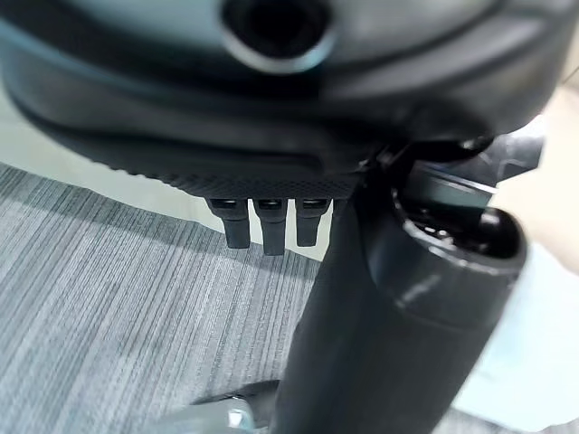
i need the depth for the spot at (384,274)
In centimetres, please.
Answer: approximately 6.2 cm
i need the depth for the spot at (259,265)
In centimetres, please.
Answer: approximately 62.6 cm
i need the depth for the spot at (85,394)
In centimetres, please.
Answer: approximately 47.2 cm
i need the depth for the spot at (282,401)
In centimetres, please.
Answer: approximately 9.9 cm
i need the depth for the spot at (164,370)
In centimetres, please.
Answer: approximately 51.4 cm
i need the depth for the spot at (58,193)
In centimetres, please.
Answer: approximately 56.0 cm
